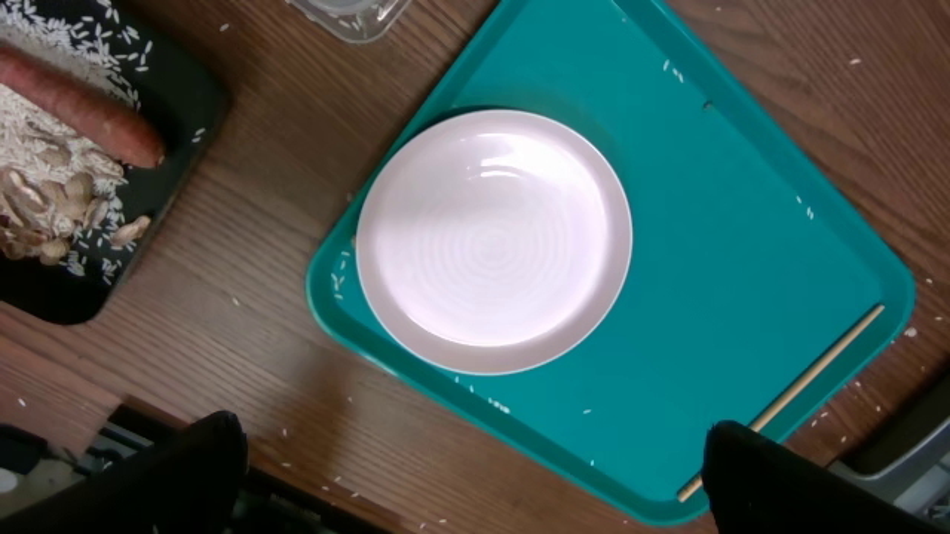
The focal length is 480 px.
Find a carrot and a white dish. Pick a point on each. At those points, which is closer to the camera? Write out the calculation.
Carrot: at (104, 120), depth ≈ 25.9 cm
White dish: at (496, 230), depth ≈ 33.6 cm
Depths: 25.9 < 33.6
Answer: carrot
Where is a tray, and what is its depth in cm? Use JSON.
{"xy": [763, 267], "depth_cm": 37.5}
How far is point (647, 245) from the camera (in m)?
0.357
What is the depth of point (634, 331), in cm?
38.1
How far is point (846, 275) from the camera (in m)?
0.386
